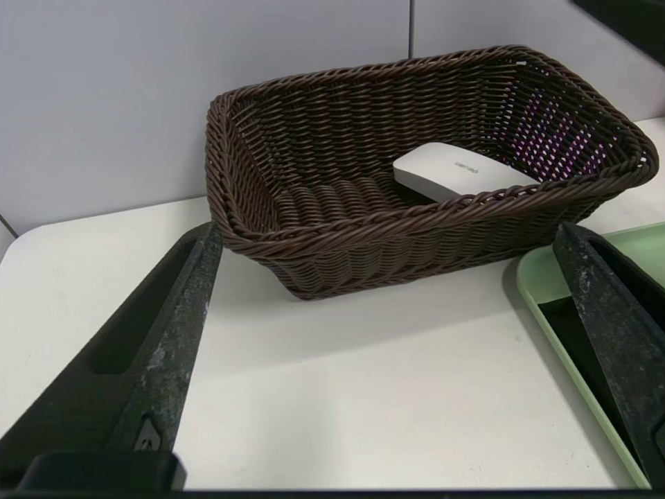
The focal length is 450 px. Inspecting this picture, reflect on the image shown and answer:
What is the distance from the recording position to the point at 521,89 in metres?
0.40

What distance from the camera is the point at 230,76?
1.246 feet

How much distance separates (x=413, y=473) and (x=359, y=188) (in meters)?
0.26

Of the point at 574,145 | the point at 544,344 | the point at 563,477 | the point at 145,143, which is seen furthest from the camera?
the point at 145,143

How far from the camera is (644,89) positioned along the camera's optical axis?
458 mm

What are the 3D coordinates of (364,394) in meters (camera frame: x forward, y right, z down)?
(0.294, 0.021, 0.095)

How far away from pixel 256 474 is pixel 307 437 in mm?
36

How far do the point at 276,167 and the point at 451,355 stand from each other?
23.0 cm

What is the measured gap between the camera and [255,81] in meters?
0.39

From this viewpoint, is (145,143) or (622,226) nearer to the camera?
(622,226)

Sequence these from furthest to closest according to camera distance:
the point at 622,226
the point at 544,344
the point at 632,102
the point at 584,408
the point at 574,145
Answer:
the point at 632,102
the point at 622,226
the point at 574,145
the point at 544,344
the point at 584,408

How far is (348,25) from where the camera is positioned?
36.6 centimetres

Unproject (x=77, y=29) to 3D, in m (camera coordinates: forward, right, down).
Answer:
(0.336, -0.190, -0.165)

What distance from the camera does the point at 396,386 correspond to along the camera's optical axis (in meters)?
0.30

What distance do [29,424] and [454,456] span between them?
247mm

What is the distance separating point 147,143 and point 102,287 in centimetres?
13.4

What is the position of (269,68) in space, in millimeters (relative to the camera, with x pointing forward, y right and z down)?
(380, -53, -154)

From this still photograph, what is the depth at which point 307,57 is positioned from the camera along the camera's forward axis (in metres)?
0.38

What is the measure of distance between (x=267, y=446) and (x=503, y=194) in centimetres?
21.3

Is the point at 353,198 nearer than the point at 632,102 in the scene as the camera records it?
Yes

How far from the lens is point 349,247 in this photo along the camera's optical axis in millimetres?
268

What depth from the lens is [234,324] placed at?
0.34m

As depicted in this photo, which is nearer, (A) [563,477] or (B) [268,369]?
(A) [563,477]
